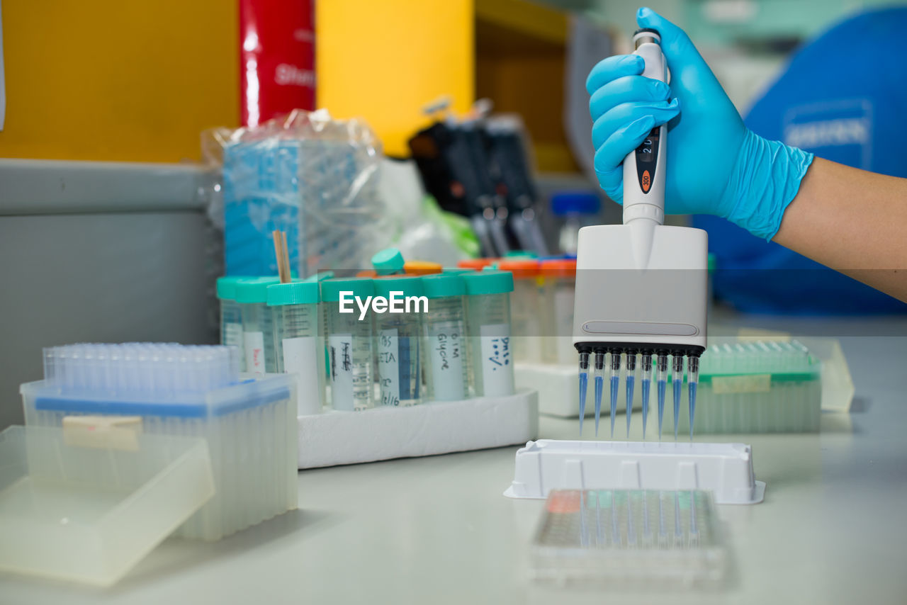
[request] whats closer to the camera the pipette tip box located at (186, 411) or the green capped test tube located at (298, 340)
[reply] pipette tip box
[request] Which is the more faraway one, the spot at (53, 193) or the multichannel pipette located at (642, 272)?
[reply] spot at (53, 193)
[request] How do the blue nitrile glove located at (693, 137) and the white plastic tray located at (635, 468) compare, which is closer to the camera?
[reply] white plastic tray
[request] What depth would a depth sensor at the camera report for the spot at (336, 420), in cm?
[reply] 78.9
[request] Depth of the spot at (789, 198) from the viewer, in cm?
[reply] 85.4
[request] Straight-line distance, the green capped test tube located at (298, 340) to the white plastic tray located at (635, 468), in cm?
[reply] 21.7
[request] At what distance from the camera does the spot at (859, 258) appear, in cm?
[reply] 84.9
